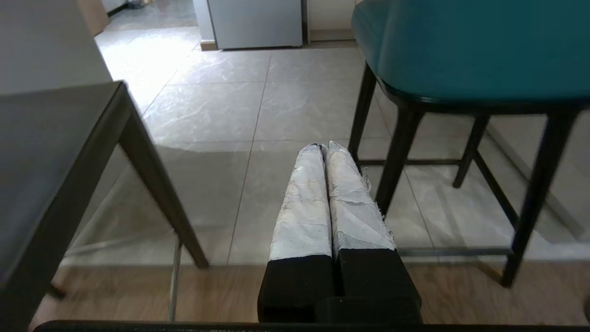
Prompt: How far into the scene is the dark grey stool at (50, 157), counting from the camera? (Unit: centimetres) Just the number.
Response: 33.7

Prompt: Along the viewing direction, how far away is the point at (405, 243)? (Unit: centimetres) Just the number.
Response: 91.2

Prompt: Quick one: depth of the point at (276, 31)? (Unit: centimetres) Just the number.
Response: 211.0

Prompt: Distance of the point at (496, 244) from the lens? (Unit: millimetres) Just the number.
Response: 894

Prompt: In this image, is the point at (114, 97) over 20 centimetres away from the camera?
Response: Yes.

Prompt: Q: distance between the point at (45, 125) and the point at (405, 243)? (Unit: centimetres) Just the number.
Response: 89.0

